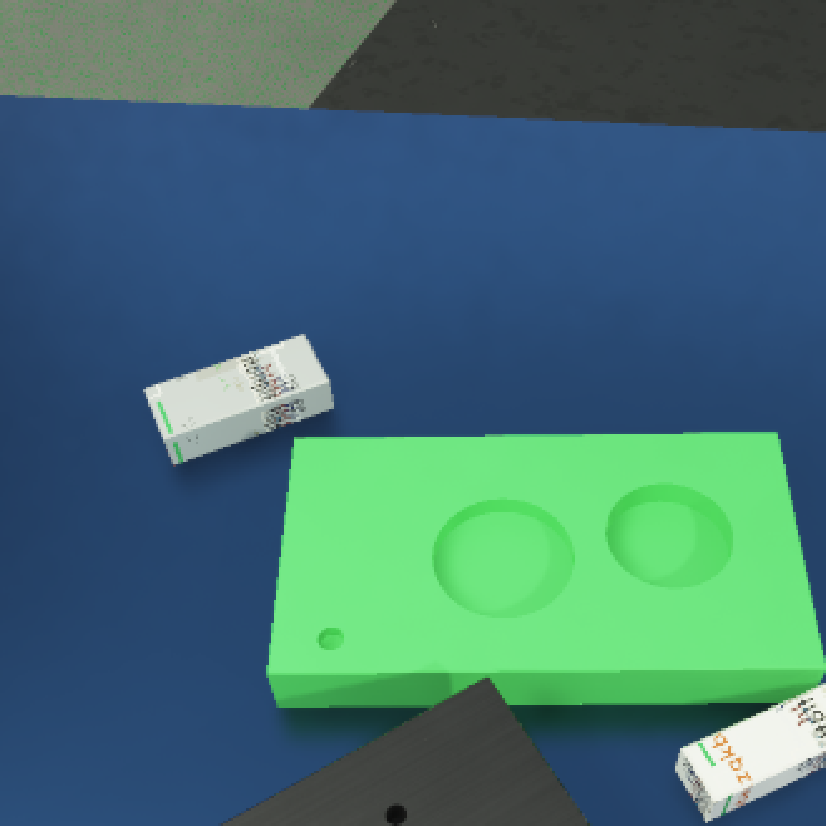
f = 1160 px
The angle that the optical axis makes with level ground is 49 degrees.
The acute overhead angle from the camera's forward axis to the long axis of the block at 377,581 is 85 degrees.
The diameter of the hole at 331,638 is 7 millimeters.
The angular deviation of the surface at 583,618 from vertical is 90 degrees.
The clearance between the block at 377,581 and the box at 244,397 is 23 millimeters.
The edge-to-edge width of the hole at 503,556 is 41 millimeters.
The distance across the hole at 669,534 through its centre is 37 millimeters.
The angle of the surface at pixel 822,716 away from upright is 90 degrees.
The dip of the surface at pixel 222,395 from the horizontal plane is 0 degrees.
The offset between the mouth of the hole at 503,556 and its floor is 7 millimeters.
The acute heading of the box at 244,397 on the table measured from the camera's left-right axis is 23 degrees.
